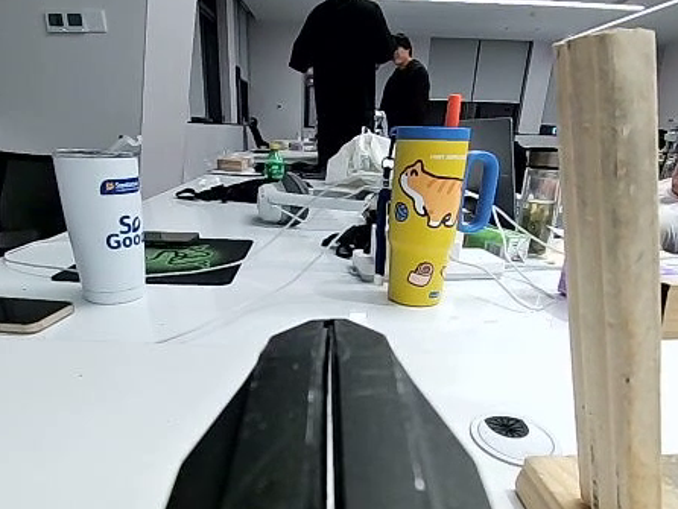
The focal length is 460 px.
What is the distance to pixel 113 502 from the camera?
239mm

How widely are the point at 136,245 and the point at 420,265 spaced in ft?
1.12

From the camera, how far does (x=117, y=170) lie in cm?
50.5

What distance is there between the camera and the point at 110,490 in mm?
247

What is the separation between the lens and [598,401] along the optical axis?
0.18 metres

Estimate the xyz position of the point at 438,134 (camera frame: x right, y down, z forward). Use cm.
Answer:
(10.9, -13.0, 52.5)

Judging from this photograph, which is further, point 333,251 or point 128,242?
point 333,251

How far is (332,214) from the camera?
1156 mm

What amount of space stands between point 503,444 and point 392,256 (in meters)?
0.30

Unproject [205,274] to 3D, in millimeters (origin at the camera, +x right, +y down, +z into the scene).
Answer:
(-194, 30, 661)

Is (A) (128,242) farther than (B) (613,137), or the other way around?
(A) (128,242)

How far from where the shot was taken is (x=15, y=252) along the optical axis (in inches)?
28.50

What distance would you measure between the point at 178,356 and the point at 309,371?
0.37m

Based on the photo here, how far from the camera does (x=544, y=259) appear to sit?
0.82m

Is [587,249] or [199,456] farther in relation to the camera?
[587,249]

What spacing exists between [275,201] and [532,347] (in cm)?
67.4

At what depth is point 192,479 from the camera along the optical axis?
5.8 centimetres
